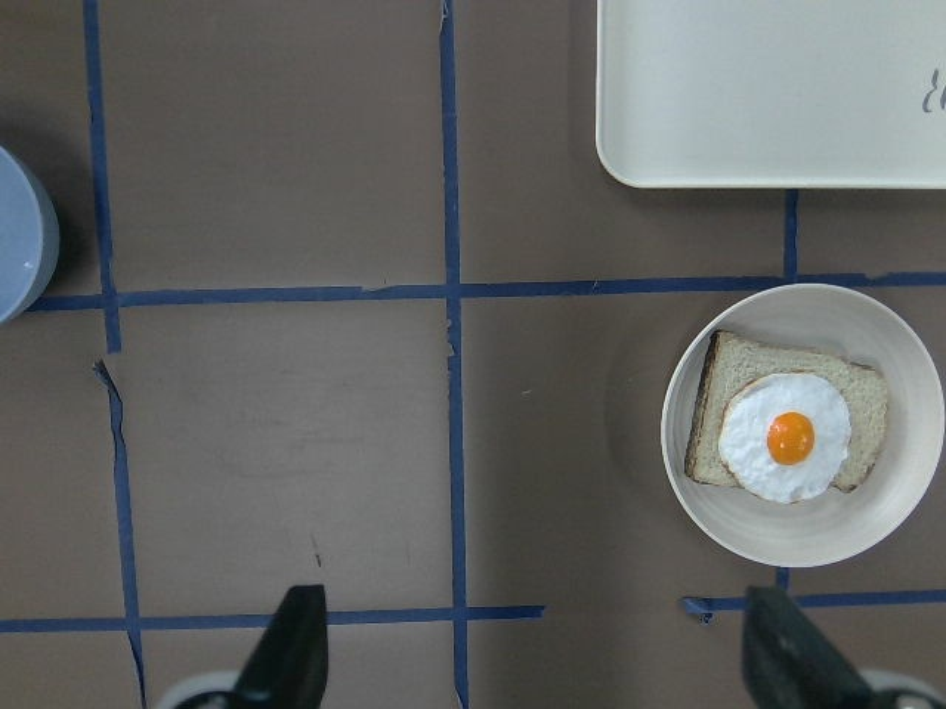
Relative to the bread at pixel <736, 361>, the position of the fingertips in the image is lower.
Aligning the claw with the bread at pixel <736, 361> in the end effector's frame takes 16.4 centimeters to the right and 1.9 centimeters up.
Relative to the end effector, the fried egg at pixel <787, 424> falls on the right.
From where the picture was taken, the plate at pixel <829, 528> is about 49.3 centimeters away.
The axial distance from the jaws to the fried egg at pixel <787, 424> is 30.6 centimeters.
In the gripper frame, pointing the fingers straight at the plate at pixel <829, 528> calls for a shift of 23.9 centimeters to the right and 10.3 centimeters down.
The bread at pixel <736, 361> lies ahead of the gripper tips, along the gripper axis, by 31.6 centimeters.
